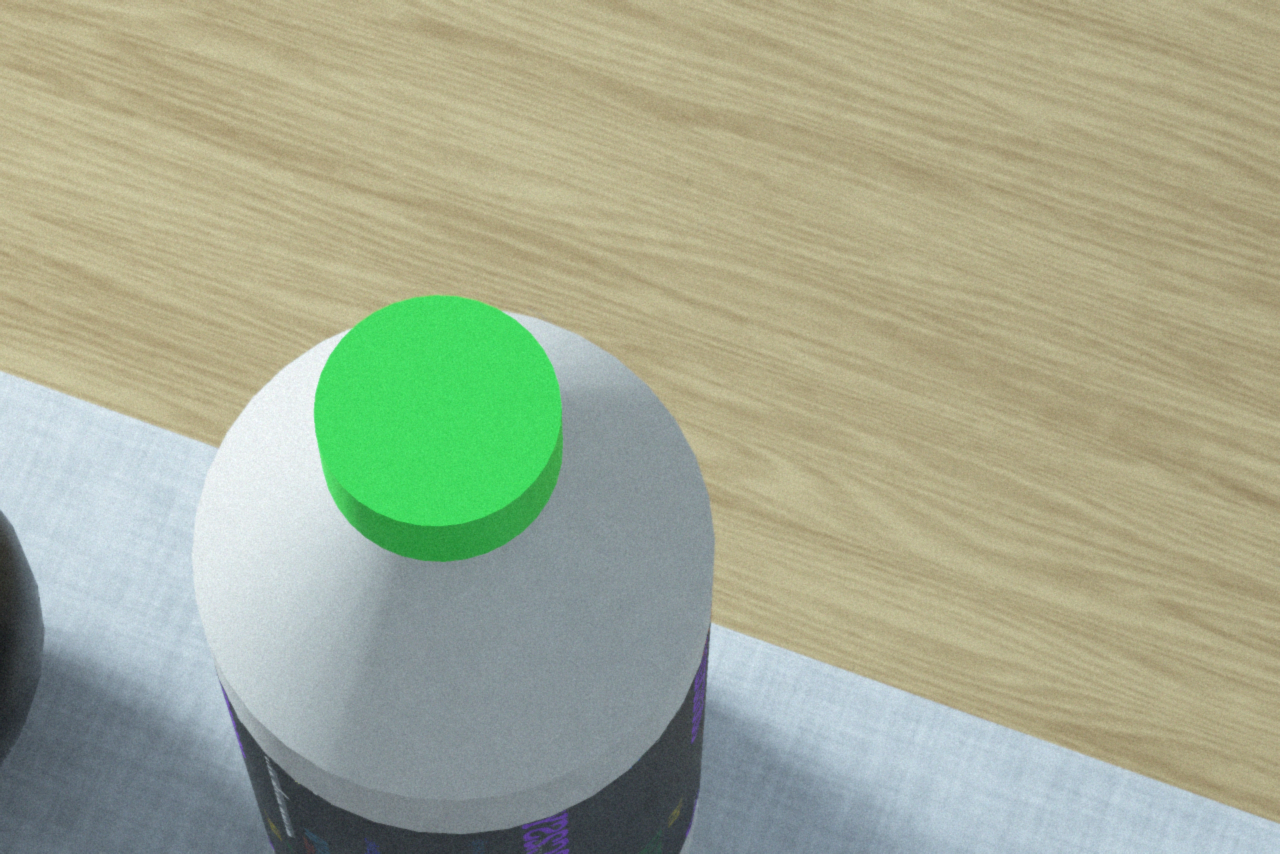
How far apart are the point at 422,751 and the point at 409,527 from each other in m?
0.045

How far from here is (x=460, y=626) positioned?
498 millimetres

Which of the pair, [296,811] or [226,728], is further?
[226,728]

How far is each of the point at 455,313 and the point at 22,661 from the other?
143 mm

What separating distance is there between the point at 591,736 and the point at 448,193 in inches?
42.13

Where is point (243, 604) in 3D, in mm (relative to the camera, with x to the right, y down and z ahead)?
(-51, 23, 515)

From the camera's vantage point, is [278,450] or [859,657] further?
[859,657]

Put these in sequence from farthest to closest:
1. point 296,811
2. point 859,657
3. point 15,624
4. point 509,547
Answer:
point 859,657
point 15,624
point 296,811
point 509,547

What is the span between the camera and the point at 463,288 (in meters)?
1.559

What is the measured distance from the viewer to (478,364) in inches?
18.98

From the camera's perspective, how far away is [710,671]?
2.105 ft

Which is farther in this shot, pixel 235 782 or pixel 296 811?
pixel 235 782

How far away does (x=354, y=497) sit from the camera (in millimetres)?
476

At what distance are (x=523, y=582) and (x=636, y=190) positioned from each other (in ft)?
3.555

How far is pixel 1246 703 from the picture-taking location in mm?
1499

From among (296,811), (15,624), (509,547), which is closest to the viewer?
(509,547)

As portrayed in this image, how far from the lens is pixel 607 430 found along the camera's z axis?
513mm

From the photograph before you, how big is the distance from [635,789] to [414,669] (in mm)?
55

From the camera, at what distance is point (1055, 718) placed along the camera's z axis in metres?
1.497

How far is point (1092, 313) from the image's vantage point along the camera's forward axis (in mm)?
1557

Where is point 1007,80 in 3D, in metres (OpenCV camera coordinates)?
(0.147, -0.139, 1.593)

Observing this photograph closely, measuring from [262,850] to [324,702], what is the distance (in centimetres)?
12.6

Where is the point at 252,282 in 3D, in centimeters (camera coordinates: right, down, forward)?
(-15.2, -5.7, 156.0)
